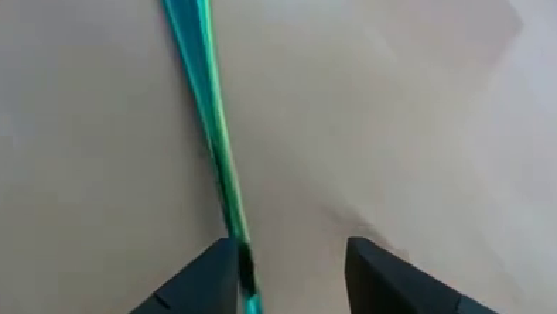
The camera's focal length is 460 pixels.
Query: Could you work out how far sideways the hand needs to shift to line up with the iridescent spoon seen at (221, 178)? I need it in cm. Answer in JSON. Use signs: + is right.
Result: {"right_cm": -2.1}
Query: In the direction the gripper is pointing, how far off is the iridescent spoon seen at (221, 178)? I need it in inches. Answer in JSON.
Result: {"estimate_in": 0.8}
